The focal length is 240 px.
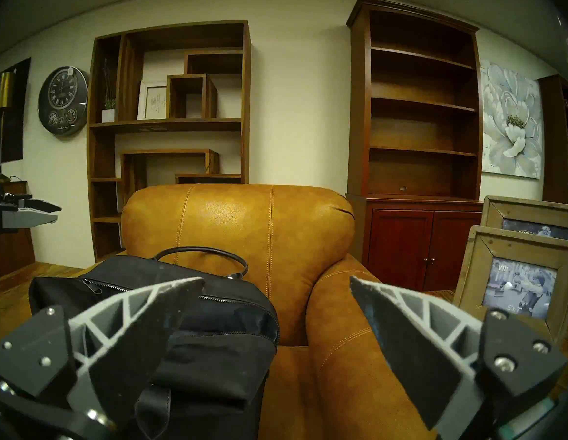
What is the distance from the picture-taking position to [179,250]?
631 mm

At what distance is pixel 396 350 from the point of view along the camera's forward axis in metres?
0.082

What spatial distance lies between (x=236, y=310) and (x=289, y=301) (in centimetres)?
36.0

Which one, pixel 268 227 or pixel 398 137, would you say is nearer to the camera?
pixel 268 227

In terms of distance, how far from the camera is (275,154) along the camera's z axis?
5.810 feet

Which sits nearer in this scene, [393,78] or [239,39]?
[239,39]

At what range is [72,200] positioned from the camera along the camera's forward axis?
1.761 m

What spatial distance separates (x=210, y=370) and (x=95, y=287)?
0.870ft

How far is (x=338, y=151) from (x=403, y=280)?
40.45 inches

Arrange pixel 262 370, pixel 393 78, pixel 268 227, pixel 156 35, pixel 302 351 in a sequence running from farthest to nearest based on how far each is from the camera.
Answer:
pixel 393 78, pixel 156 35, pixel 268 227, pixel 302 351, pixel 262 370

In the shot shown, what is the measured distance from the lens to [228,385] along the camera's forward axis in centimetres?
24.5

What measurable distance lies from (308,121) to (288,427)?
1764 mm

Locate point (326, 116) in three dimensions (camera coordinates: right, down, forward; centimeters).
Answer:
(32.1, -77.6, 173.3)

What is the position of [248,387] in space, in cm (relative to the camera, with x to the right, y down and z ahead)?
(-3.9, 19.3, 25.4)

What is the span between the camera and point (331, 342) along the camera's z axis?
48.3 centimetres

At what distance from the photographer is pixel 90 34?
1.513 meters

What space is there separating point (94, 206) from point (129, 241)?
112.2 cm

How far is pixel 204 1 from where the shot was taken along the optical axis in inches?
60.49

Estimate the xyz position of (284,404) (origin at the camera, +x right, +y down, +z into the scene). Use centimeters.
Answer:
(0.3, 36.3, 42.9)

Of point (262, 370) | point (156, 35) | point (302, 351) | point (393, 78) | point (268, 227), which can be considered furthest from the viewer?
point (393, 78)

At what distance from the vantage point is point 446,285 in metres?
1.551

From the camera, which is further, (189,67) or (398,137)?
(398,137)

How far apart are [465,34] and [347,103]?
3.446 ft
